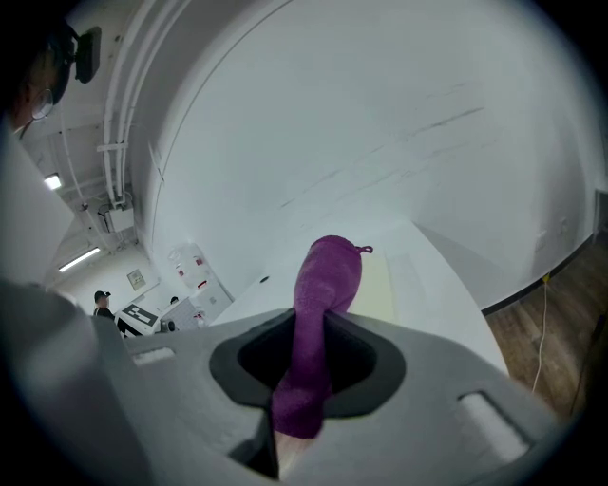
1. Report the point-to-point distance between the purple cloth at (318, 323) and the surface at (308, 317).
0.9 cm
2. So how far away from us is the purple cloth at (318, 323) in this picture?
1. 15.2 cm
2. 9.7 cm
2
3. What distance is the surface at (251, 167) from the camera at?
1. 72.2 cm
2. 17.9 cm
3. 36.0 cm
1
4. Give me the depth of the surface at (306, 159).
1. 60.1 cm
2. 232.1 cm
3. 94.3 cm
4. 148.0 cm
1
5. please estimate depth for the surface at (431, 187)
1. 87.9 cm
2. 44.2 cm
2
